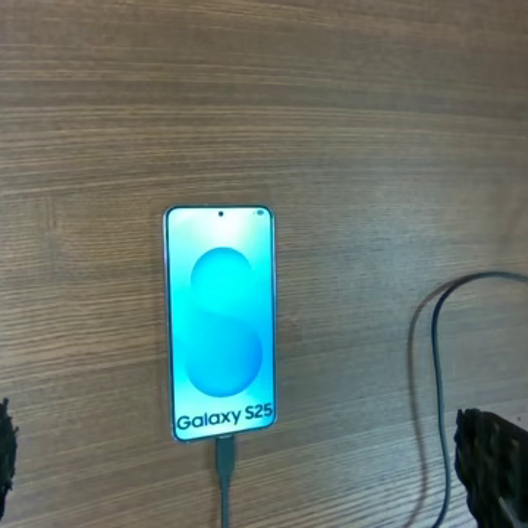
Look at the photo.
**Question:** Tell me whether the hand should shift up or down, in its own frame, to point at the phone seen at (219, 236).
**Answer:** down

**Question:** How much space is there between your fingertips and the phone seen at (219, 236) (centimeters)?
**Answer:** 20.7 cm

